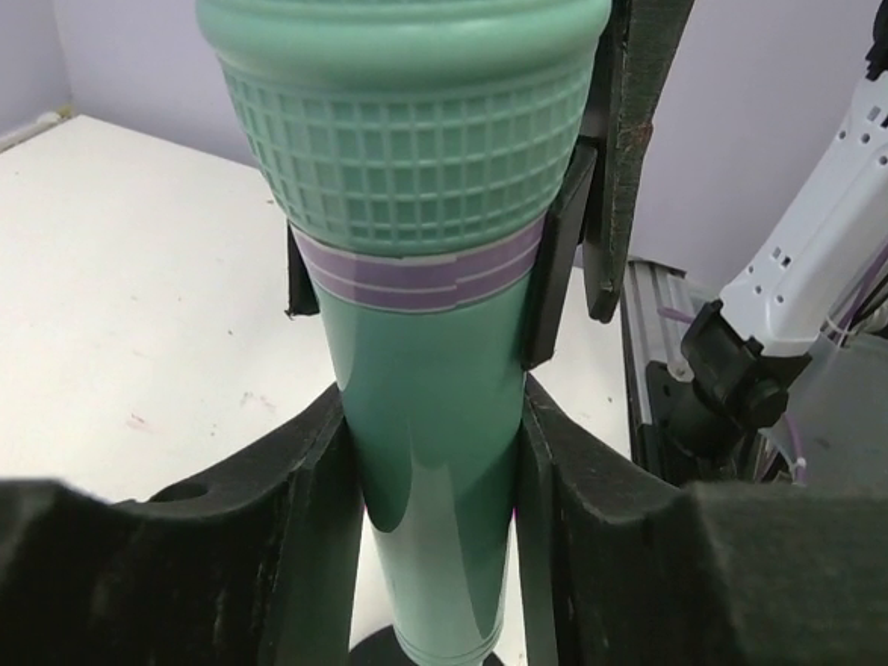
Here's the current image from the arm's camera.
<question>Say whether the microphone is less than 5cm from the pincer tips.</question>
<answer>no</answer>
